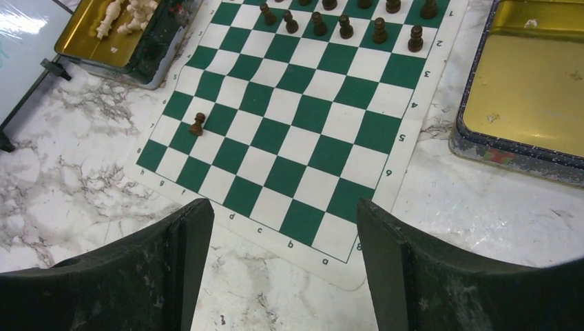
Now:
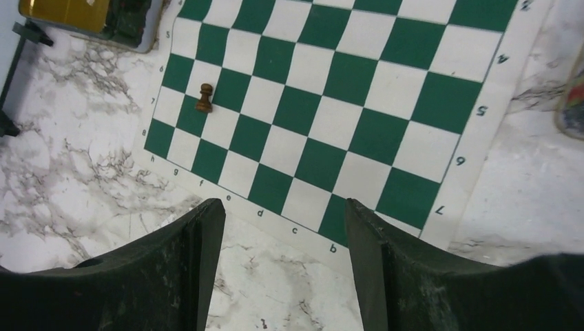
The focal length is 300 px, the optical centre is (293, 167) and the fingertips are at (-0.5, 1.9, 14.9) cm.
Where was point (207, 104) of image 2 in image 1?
[199, 128]
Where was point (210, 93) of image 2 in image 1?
[202, 120]
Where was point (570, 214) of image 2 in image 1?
[462, 210]
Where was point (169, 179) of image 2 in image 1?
[154, 189]
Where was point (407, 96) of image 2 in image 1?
[351, 127]
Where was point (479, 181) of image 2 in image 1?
[402, 188]
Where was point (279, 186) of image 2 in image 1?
[250, 194]
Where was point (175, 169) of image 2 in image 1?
[161, 181]
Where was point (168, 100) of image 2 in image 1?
[165, 125]
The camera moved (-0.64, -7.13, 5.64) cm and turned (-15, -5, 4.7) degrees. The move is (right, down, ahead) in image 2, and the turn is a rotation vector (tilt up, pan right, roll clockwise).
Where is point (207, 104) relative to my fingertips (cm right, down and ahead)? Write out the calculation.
Same point in image 1: (199, 128)
Lens distortion: small
Corrected for the turn = (199, 128) rotated by (15, 5, -4.7) degrees = (216, 53)
Parallax in y = 53 - 104 = -51 px
Pixels from centre = 53 - 167 = -114 px
Depth = (focal length * move down - pixels from centre * move ahead) / parallax = (300 * (-7.13) - (-114) * 5.64) / (-51) = (-2139 - (-642.96)) / (-51) = -1496.04 / (-51) = 29.3 cm
Right of the camera = (x - centre x) * depth / focal length = (207 - 293) * 29.3 / 300 = -8.4 cm
Down from the camera = (y - centre y) * depth / focal length = (104 - 167) * 29.3 / 300 = -6.2 cm
From the fingertips = (right, down, depth) - fingertips = (-8.4, -6.2, 29.3) - (-0.5, 1.9, 14.9) = (-7.9, -8.1, 14.4) cm
If I closed now, would that point be between the fingertips? no
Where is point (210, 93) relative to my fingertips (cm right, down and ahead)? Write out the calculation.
Same point in image 1: (202, 120)
Lens distortion: small
Corrected for the turn = (202, 120) rotated by (15, 5, -4.7) degrees = (217, 44)
Parallax in y = 44 - 93 = -49 px
Pixels from centre = 44 - 167 = -123 px
Depth = (focal length * move down - pixels from centre * move ahead) / parallax = (300 * (-7.13) - (-123) * 5.64) / (-49) = (-2139 - (-693.72)) / (-49) = -1445.28 / (-49) = 29.5 cm
Right of the camera = (x - centre x) * depth / focal length = (210 - 293) * 29.5 / 300 = -8.2 cm
Down from the camera = (y - centre y) * depth / focal length = (93 - 167) * 29.5 / 300 = -7.3 cm
From the fingertips = (right, down, depth) - fingertips = (-8.2, -7.3, 29.5) - (-0.5, 1.9, 14.9) = (-7.7, -9.2, 14.6) cm
If I closed now, would that point be between the fingertips? no
